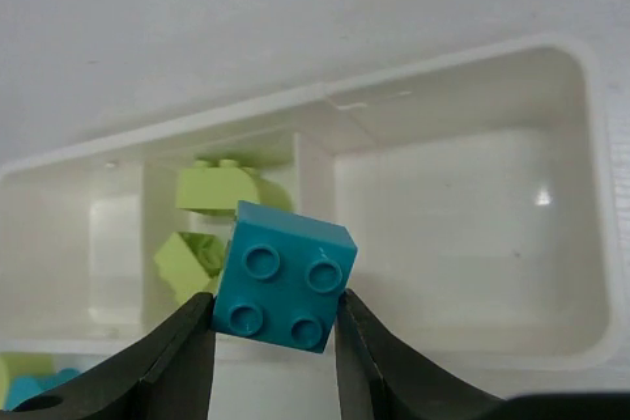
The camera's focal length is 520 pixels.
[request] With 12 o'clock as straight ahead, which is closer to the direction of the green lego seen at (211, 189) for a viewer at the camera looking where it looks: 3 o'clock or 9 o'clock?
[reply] 9 o'clock.
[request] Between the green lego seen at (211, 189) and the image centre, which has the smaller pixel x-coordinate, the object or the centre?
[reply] The object.
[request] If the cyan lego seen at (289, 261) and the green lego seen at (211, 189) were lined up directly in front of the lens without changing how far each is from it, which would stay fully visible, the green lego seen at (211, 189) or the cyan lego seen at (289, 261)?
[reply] The cyan lego.
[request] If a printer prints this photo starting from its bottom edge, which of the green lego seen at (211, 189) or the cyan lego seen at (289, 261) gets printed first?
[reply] The cyan lego.
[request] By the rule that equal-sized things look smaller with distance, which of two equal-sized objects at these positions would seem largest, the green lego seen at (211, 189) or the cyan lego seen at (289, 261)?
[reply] The cyan lego.
